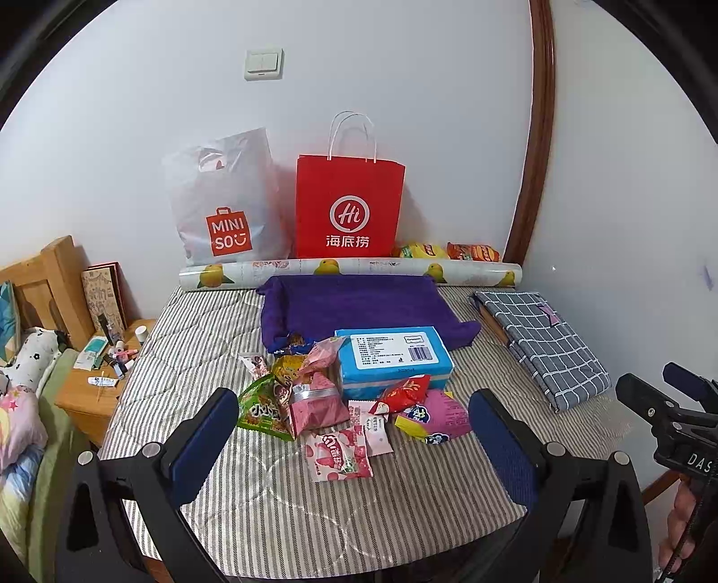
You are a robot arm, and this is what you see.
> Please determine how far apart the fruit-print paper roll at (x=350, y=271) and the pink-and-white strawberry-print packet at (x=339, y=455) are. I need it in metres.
0.391 meters
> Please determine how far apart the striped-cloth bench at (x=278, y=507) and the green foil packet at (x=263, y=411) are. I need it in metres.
0.113 meters
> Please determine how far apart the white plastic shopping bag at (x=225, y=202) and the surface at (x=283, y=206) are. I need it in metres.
0.186 meters
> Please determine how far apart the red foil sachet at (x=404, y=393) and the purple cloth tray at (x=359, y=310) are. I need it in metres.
0.259 meters
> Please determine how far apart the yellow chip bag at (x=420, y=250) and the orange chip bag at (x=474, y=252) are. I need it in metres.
0.182 meters
